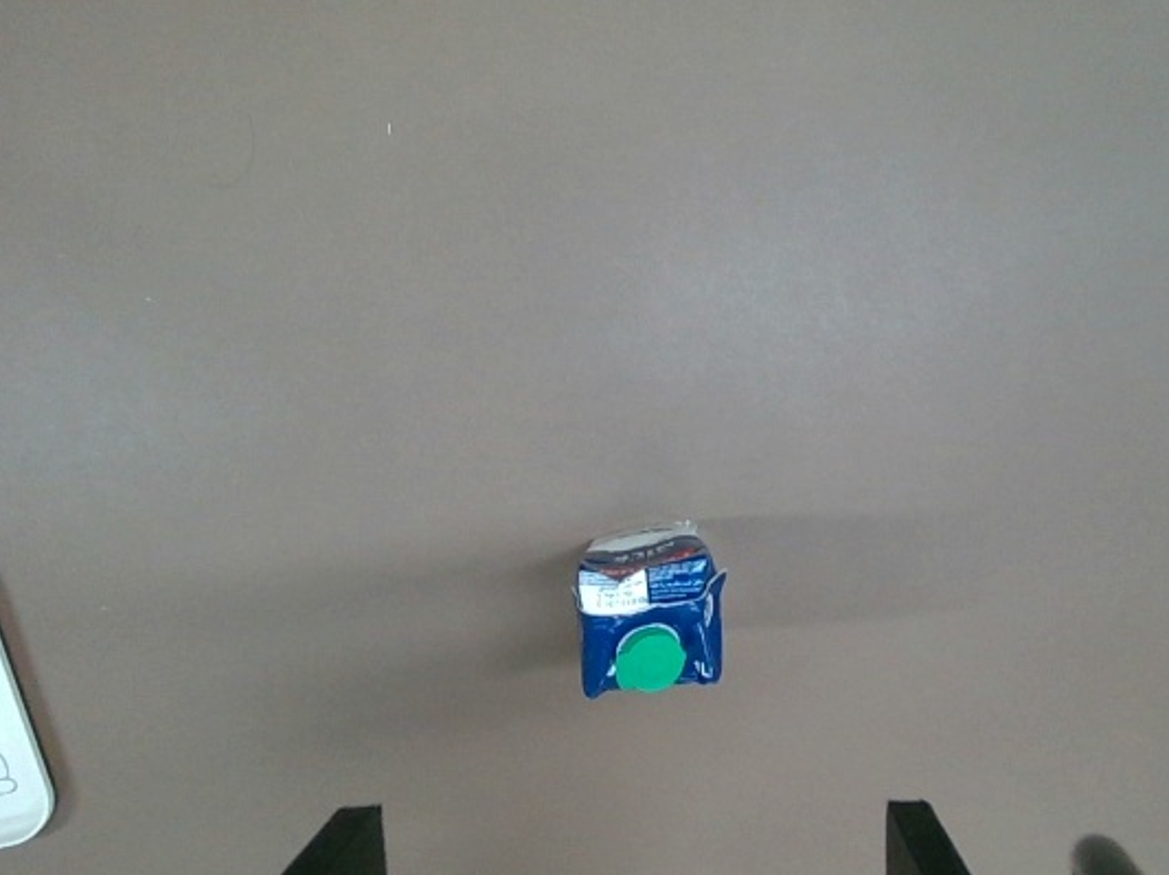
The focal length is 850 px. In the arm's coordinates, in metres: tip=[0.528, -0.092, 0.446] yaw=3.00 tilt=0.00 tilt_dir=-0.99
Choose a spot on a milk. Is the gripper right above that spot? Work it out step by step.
Milk: pixel (650, 617)
Going straight down, the gripper lands at: (666, 573)
Error right in the image ≈ -0.008 m
Error up in the image ≈ -0.021 m
Image right, in the arm's axes = (cos(yaw), sin(yaw)) = (cos(3.00), sin(3.00)) = (-0.990, 0.141)
Image up, in the arm's axes = (-sin(yaw), cos(yaw)) = (-0.141, -0.990)
Move = error right × image right + error up × image up = -0.008 × (-0.990, 0.141) + (-0.021) × (-0.141, -0.990) = (0.011, 0.020) m
Goal = tip + move = (0.528, -0.092) + (0.011, 0.020) = (0.539, -0.072) m
Distance to move = √(0.011² + 0.020²) = 0.023 m
Lined up (within 0.02 m)? 0.023 ≥ 0.02, so no
